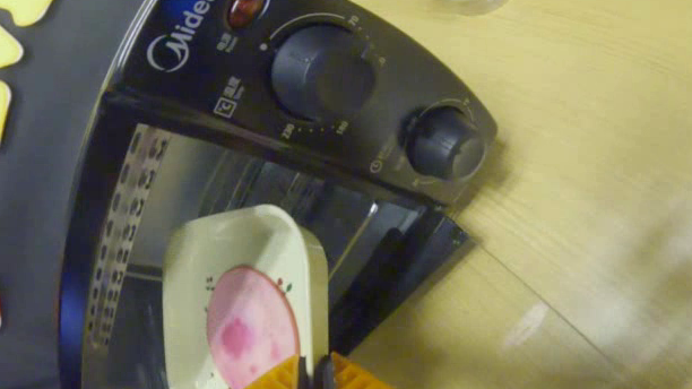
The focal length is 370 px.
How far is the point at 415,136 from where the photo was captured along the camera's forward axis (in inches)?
6.15

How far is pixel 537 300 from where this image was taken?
17.2cm

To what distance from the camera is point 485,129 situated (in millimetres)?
183

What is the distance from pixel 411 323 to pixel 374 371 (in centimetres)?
5.1

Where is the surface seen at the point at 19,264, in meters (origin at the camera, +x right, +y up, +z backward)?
(-0.507, -0.115, -0.385)

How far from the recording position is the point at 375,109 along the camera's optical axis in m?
0.139

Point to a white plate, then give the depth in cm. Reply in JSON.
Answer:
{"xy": [227, 253], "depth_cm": 19.4}

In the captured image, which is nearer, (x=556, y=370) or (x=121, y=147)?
(x=121, y=147)

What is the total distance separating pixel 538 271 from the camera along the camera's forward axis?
0.580 ft

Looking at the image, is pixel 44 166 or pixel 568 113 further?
pixel 44 166

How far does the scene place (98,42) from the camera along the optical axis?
33.5 cm

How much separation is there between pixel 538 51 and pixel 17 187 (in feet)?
1.981

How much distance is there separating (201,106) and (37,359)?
2.681 ft

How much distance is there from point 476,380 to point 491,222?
0.108m

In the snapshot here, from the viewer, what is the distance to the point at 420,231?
0.206m

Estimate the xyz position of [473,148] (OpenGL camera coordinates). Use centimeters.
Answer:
(5.7, 2.4, -15.5)

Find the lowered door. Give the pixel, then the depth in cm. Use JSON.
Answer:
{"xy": [405, 267], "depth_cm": 21.0}

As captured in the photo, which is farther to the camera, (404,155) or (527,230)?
(527,230)

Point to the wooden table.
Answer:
[657, 85]

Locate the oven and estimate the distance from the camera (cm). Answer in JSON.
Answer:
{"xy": [306, 74], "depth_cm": 10.4}

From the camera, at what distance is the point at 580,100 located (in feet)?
0.585
